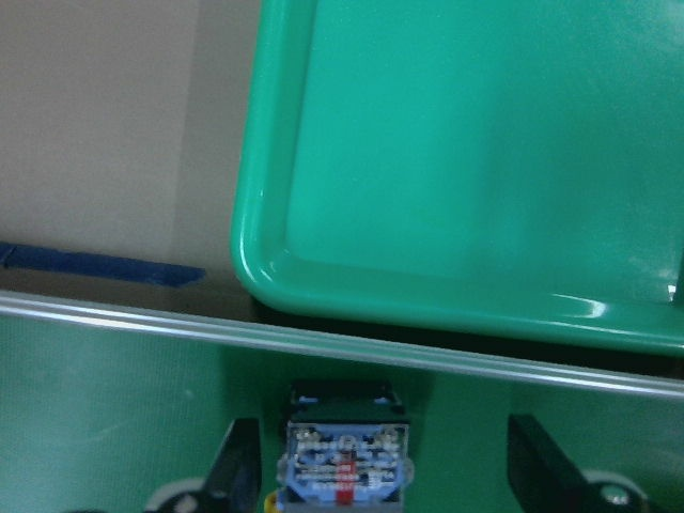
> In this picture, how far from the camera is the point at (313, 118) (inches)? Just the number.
8.7
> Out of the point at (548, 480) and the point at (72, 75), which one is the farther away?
point at (72, 75)
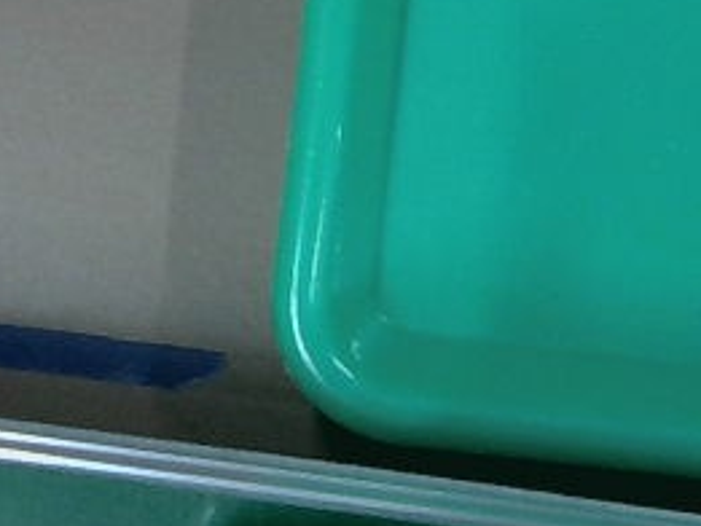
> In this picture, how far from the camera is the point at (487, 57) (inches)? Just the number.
11.0
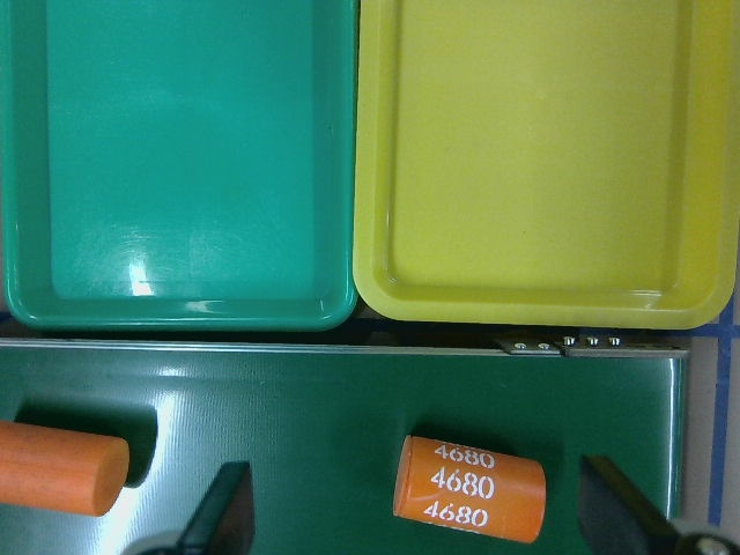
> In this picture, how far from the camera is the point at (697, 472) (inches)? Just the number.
16.0
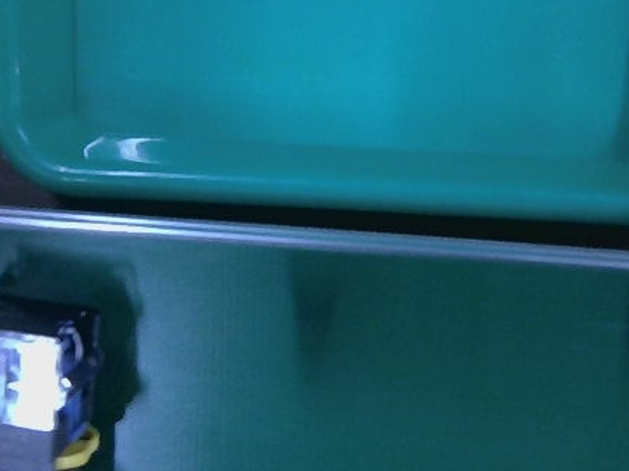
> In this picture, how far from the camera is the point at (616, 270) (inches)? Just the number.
7.5
